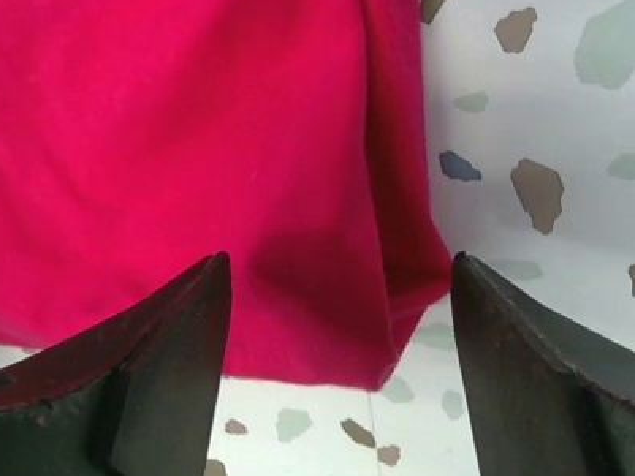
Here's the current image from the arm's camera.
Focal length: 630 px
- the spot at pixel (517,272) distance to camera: 16.8 centimeters
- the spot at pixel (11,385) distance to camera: 7.5 centimeters
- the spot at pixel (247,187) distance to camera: 17.7 centimeters
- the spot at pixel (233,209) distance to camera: 18.2 centimeters
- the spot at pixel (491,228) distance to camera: 16.5 centimeters
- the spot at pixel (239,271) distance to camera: 19.0 centimeters
